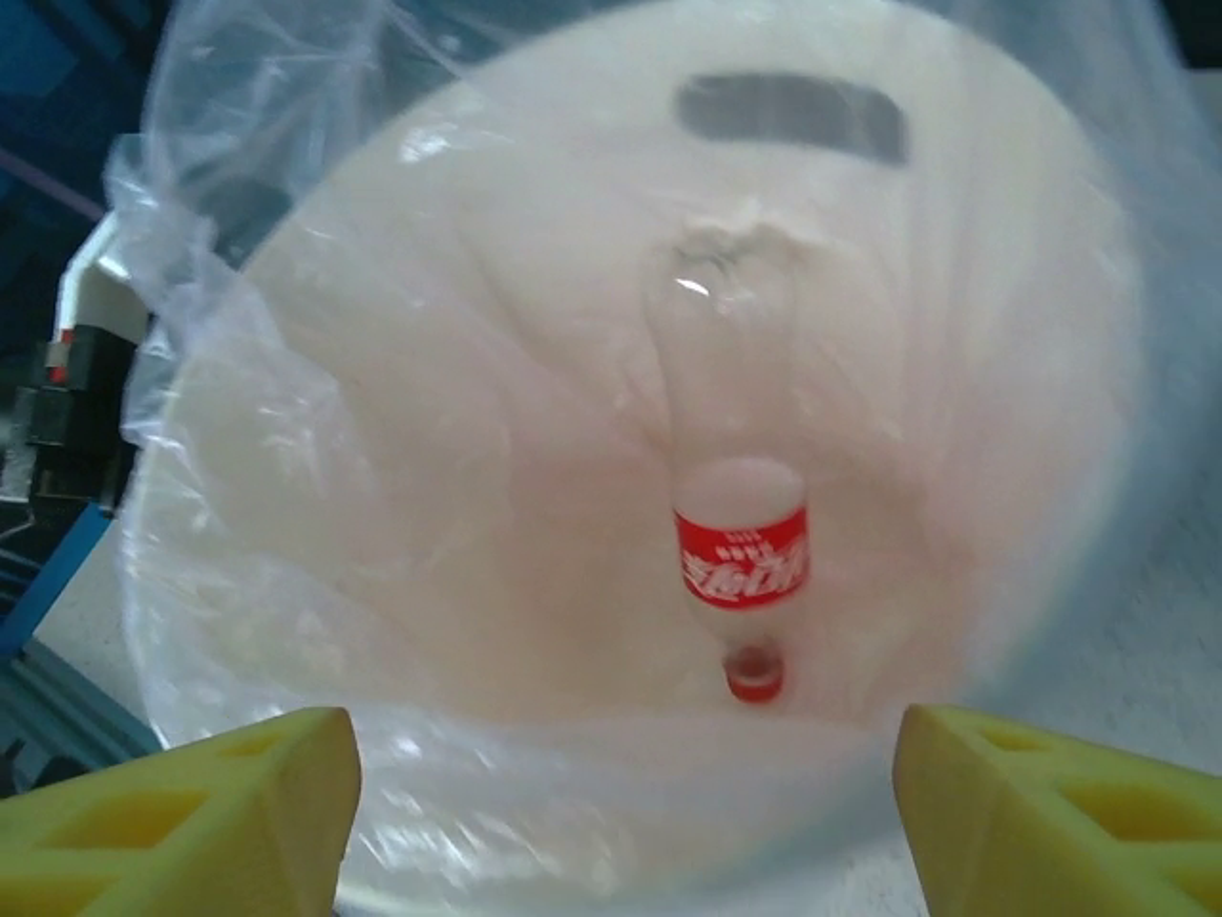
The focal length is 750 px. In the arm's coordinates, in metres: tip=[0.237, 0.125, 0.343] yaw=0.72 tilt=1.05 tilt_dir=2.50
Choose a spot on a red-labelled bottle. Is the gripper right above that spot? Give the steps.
Red-labelled bottle: pixel (718, 291)
Spot straight below the gripper: (864, 875)
Gap right in the picture ≈ -0.007 m
Gap up in the picture ≈ 0.211 m
Picture right, in the arm's axes = (cos(yaw), sin(yaw)) = (cos(0.72), sin(0.72)) = (0.752, 0.659)
Picture up, in the arm's axes = (-sin(yaw), cos(yaw)) = (-0.659, 0.752)
Move = gap right * picture right + gap up * picture up = -0.007 * (0.752, 0.659) + 0.211 * (-0.659, 0.752) = (-0.144, 0.154) m
New position = tip + move = (0.237, 0.125) + (-0.144, 0.154) = (0.093, 0.279) m
Length of the move = sqrt((-0.144)^2 + 0.154^2) = 0.211 m
Lined up (within 0.02 m)? 0.211 >= 0.02, so no
